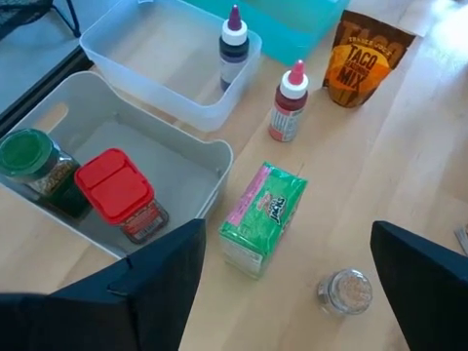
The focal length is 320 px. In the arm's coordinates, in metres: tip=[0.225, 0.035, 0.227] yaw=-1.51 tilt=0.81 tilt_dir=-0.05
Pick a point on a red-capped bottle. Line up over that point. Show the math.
Red-capped bottle: at (291, 97)
Going straight down, the gripper lands at: (243, 299)
Offset right in the picture ≈ 0.040 m
Offset up in the picture ≈ 0.188 m
Picture right, in the arm's axes = (cos(yaw), sin(yaw)) = (cos(-1.51), sin(-1.51)) = (0.061, -0.998)
Picture up, in the arm's axes = (-sin(yaw), cos(yaw)) = (0.998, 0.061)
Move = offset right × picture right + offset up × picture up = 0.040 × (0.061, -0.998) + 0.188 × (0.998, 0.061) = (0.190, -0.028) m
New position = tip + move = (0.225, 0.035) + (0.190, -0.028) = (0.415, 0.007) m
Distance to move = √(0.190² + (-0.028)²) = 0.192 m
Lined up before the move (within 0.02 m)? 0.192 ≥ 0.02, so no
